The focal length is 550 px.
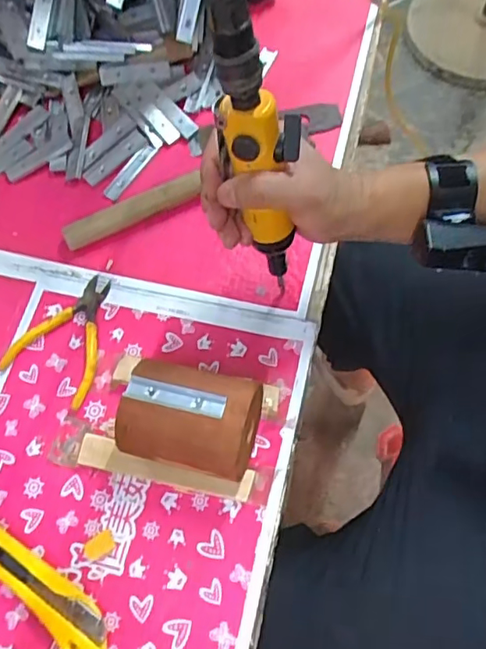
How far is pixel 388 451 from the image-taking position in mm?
1038

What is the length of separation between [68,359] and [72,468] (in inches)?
4.04

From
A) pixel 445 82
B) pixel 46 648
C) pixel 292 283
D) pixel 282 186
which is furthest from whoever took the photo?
pixel 445 82

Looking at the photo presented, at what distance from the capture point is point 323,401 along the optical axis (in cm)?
108.1

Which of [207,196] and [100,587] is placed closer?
[207,196]

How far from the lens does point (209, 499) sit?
18.09 inches

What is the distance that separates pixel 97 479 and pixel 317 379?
640mm

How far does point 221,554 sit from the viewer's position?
443 mm

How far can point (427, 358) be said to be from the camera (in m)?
0.53

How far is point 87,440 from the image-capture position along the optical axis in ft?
1.57

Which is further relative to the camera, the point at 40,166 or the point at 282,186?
the point at 40,166

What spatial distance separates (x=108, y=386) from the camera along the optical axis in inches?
19.88

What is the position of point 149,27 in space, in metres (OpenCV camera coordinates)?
(-0.112, -0.356, 0.657)

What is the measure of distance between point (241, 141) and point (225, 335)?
21.0 cm

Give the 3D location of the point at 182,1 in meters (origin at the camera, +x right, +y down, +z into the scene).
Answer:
(-0.068, -0.370, 0.624)

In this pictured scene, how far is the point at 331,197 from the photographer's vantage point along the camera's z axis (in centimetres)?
38.2

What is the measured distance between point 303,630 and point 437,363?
0.27 m

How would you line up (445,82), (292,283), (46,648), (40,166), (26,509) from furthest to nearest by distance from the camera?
1. (445,82)
2. (40,166)
3. (292,283)
4. (26,509)
5. (46,648)

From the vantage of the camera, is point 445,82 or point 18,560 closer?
point 18,560

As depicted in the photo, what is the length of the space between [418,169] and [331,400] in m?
0.71

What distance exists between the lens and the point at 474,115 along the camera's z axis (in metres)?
1.29

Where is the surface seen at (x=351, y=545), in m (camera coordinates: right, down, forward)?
(0.104, 0.212, 0.526)

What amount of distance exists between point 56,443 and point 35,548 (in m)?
0.09
